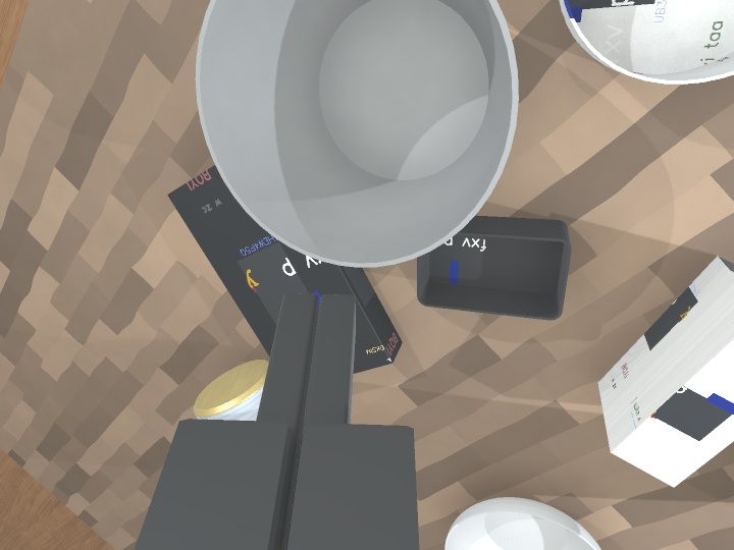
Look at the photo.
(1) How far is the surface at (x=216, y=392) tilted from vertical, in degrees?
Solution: 0
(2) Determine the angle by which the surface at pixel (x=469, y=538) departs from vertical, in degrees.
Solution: 51
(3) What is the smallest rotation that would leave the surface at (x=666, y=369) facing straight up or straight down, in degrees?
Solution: 90
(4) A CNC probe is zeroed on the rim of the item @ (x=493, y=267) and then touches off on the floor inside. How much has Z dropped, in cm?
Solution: 3.8
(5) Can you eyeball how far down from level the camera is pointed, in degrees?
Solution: 59
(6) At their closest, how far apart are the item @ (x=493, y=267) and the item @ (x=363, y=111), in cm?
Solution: 1.7
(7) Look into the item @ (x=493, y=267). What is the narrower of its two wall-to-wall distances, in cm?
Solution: 5.7
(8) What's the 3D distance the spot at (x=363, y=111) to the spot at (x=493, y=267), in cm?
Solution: 15.4
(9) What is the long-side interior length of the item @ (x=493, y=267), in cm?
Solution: 9.8
